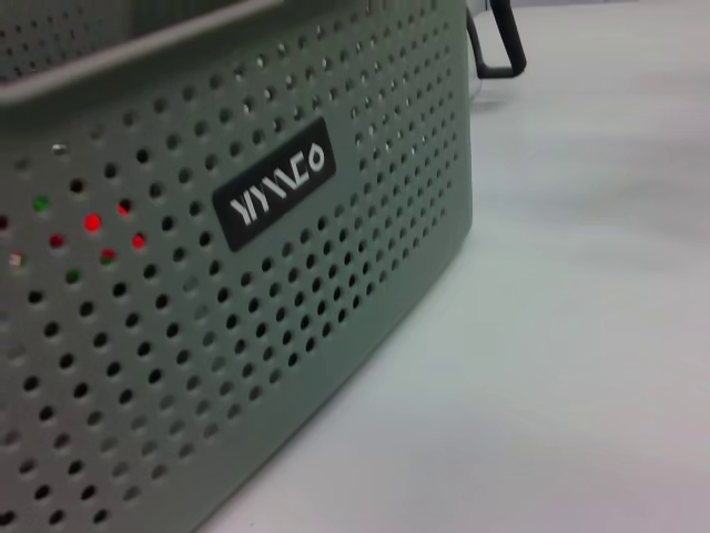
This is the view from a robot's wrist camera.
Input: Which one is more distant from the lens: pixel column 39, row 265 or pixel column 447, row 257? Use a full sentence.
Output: Between pixel column 39, row 265 and pixel column 447, row 257, the one lying at greater depth is pixel column 447, row 257.
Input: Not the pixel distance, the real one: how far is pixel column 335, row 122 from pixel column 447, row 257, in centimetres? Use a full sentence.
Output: Between pixel column 335, row 122 and pixel column 447, row 257, the distance is 12.9 cm.
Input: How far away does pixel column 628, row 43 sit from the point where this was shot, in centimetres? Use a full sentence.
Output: The photo places pixel column 628, row 43 at a depth of 64.5 cm.
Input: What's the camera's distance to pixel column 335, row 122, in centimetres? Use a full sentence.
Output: Pixel column 335, row 122 lies at roughly 24.3 cm from the camera.
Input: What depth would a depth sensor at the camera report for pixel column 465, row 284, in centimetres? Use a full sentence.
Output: The depth of pixel column 465, row 284 is 34.4 cm.
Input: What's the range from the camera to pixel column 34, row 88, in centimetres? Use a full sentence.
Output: Looking through the camera, pixel column 34, row 88 is about 15.0 cm away.
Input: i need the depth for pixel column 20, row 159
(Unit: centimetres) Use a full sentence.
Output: From the viewpoint of this photo, pixel column 20, row 159 is 15.7 cm away.
